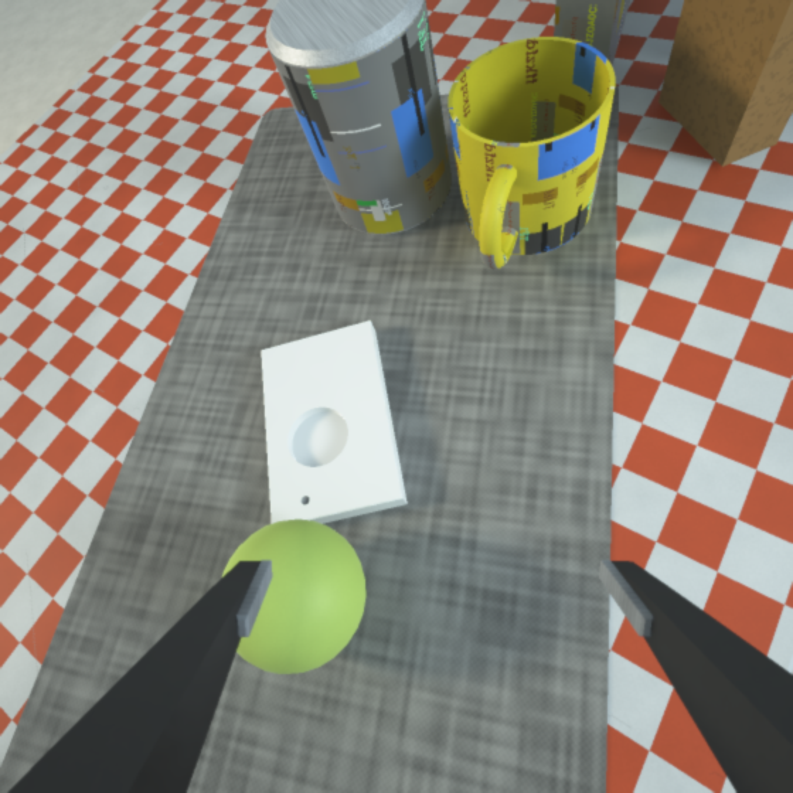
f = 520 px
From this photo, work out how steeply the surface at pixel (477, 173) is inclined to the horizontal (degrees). approx. 89 deg
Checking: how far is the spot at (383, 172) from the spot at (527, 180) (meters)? approx. 0.07 m
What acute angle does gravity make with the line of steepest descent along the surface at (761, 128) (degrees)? approx. 0 deg
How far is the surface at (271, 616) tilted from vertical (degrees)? approx. 67 deg
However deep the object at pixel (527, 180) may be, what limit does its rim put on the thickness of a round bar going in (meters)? approx. 0.07 m
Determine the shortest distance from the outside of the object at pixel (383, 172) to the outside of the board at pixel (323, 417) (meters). approx. 0.06 m
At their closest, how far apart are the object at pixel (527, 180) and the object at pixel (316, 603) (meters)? approx. 0.14 m
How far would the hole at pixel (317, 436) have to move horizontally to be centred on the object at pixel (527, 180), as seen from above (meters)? approx. 0.18 m
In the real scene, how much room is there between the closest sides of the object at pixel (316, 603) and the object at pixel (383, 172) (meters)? approx. 0.17 m
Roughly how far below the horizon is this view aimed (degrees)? approx. 62 deg
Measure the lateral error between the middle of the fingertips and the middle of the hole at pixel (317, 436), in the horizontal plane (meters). approx. 0.10 m
